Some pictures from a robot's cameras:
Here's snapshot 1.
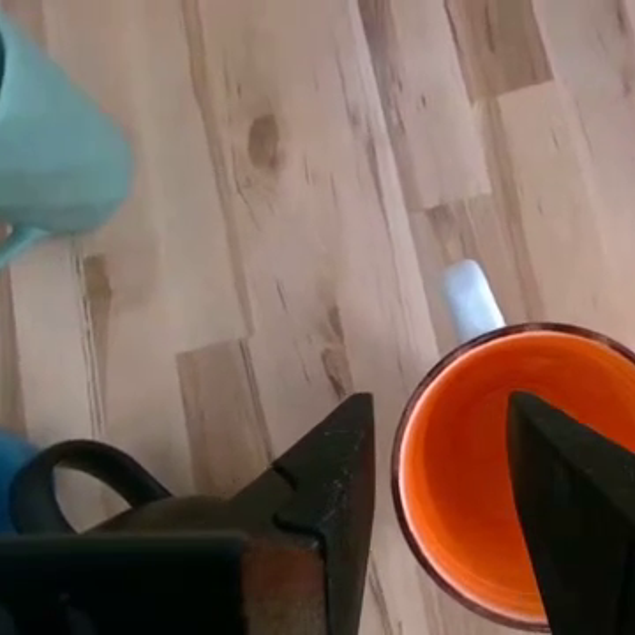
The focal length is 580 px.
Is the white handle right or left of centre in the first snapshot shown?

right

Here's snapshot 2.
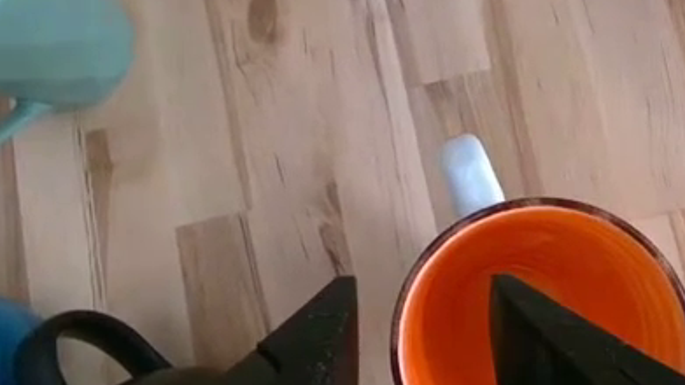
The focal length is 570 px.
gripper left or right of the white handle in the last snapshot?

left

